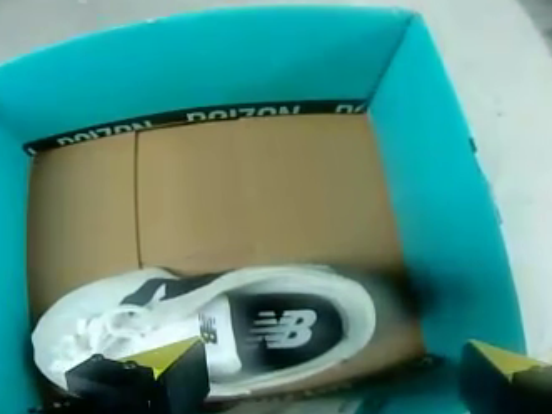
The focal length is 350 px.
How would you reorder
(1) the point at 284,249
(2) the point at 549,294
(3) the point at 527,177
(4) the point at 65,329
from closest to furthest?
(4) the point at 65,329 → (1) the point at 284,249 → (2) the point at 549,294 → (3) the point at 527,177

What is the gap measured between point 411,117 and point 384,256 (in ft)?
0.442

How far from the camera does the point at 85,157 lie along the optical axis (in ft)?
1.130

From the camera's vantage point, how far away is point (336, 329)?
255mm

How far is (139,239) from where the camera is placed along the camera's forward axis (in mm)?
327

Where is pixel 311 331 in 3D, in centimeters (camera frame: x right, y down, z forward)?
(2.5, 9.5, 25.8)

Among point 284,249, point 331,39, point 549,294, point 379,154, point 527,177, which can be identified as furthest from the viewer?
point 527,177

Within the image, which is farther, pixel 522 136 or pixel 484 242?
pixel 522 136

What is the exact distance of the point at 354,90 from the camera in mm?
335

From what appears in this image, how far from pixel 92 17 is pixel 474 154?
1.882 m

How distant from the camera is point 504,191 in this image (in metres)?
1.226

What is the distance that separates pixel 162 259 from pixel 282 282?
0.136 meters

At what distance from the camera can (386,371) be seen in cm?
29.1

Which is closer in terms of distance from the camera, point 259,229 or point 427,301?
point 427,301

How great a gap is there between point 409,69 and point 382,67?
1.69 inches

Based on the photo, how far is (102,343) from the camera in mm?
216

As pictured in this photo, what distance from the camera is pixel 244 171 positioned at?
34.9 cm

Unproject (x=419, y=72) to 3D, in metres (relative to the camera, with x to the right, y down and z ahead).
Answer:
(0.110, -0.109, 0.250)

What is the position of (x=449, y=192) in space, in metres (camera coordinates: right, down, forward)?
(0.125, -0.011, 0.235)

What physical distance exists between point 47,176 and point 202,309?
25.9cm

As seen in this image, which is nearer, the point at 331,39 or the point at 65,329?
the point at 65,329

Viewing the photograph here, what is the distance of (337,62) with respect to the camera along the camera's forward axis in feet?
0.957

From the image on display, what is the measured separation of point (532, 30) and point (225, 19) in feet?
7.444
